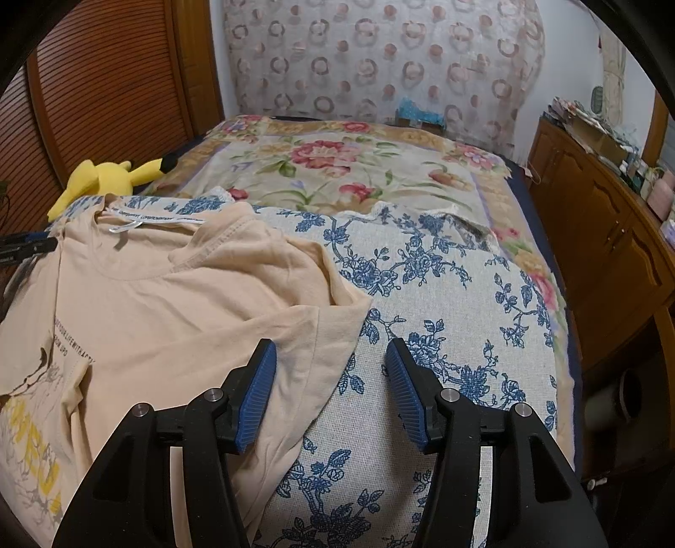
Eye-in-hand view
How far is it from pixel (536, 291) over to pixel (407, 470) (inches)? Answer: 5.8
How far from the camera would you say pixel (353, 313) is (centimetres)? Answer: 13.0
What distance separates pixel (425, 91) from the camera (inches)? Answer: 52.1
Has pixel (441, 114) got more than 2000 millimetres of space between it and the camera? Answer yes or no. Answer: No
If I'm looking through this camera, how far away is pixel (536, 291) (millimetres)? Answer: 144
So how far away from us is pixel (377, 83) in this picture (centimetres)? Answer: 138.4
